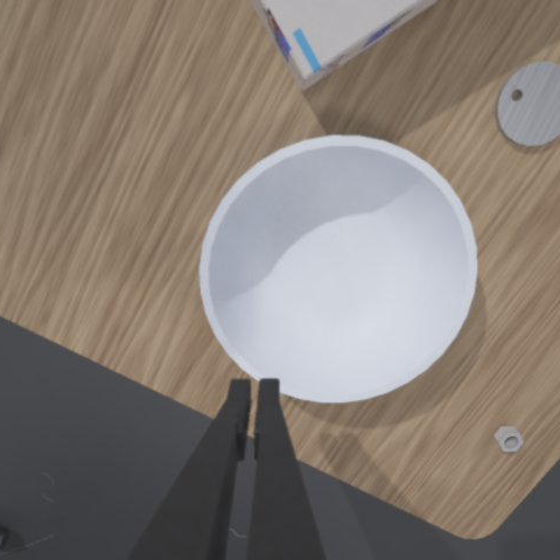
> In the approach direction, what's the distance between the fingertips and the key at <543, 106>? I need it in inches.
1.8
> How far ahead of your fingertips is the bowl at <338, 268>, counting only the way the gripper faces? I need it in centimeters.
4.5
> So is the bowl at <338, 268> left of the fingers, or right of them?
right
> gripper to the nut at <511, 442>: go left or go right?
right
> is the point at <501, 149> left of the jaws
no
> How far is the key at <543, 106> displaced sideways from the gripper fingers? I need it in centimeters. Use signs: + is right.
+10.1
